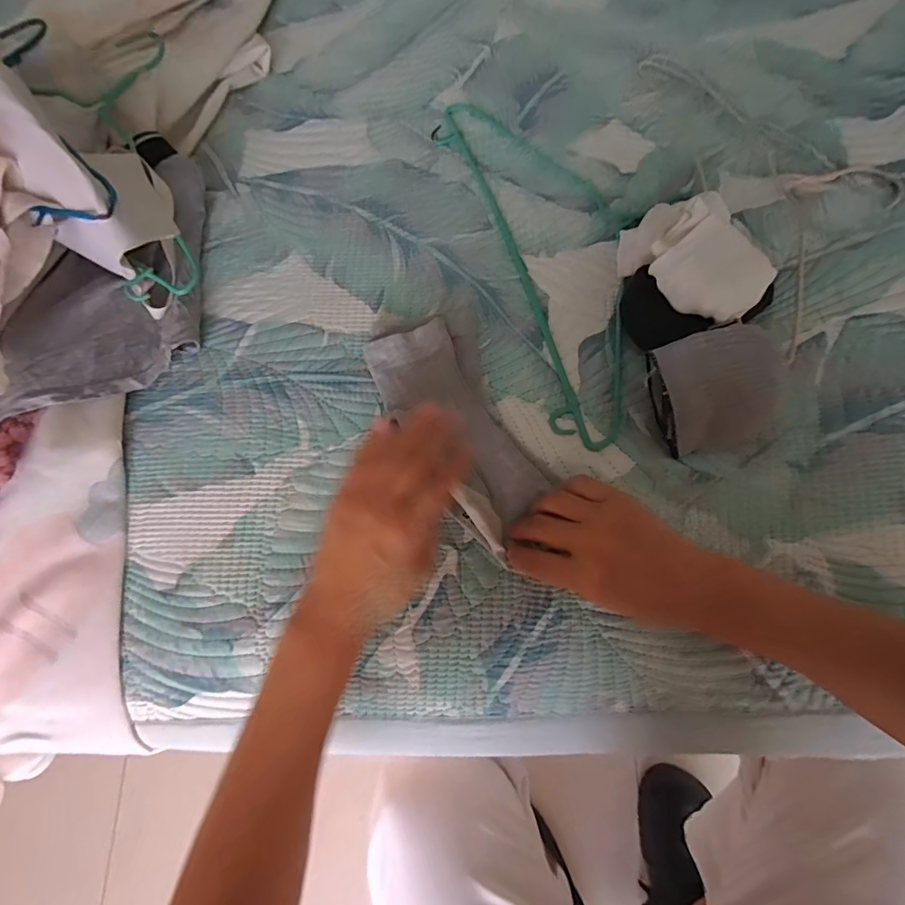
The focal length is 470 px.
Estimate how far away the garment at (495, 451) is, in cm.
38.1
